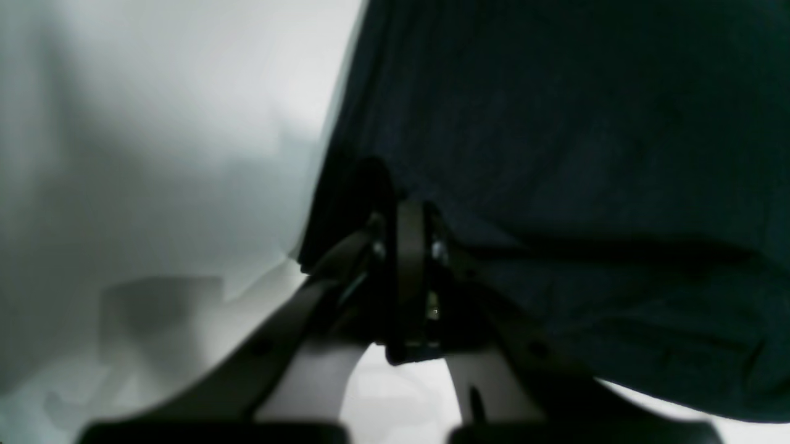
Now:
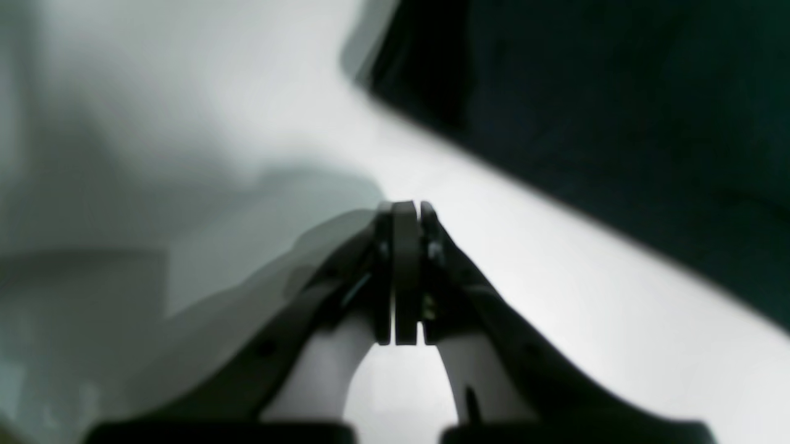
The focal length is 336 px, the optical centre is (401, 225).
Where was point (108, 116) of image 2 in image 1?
[113, 263]
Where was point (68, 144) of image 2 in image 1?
[89, 287]
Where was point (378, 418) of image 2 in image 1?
out of view
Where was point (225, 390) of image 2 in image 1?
on the gripper
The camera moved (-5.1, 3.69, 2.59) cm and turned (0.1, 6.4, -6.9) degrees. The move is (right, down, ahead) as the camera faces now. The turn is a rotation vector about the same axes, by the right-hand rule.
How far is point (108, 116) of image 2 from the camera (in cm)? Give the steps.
In image 1: (113, 263)
Lens distortion: small
Corrected for the turn = (113, 263) rotated by (-0.1, -6.4, 6.9) degrees = (38, 227)
Shift in y = 227 - 116 = 111 px
Pixels from centre = 227 - 225 = 2 px
Depth = (focal length × move down - pixels from centre × move ahead) / shift = (336 × 3.69 - 2 × 2.59) / 111 = (1239.84 - 5.18) / 111 = 1234.66 / 111 = 11.1 cm
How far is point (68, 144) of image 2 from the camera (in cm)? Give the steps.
In image 1: (89, 287)
Lens distortion: small
Corrected for the turn = (89, 287) rotated by (-0.1, -6.4, 6.9) degrees = (4, 250)
Shift in y = 250 - 144 = 106 px
Pixels from centre = 250 - 225 = 25 px
Depth = (focal length × move down - pixels from centre × move ahead) / shift = (336 × 3.69 - 25 × 2.59) / 106 = (1239.84 - 64.75) / 106 = 1175.09 / 106 = 11.1 cm
